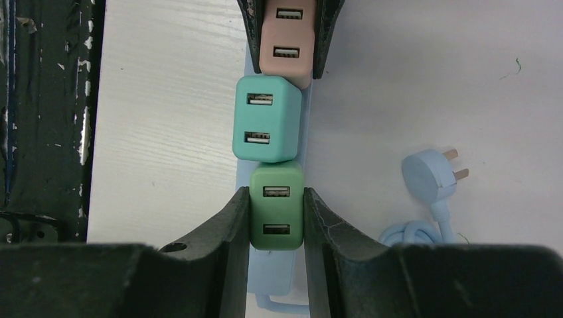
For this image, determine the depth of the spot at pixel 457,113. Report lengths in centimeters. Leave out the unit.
21

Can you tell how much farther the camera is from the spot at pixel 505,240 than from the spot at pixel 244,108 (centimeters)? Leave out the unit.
9

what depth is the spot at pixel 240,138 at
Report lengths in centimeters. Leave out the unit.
14

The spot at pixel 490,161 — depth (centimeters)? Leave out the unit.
22

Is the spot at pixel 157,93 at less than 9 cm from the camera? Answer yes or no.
no

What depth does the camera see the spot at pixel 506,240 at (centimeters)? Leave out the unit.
22

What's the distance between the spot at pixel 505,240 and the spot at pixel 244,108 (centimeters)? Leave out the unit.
23

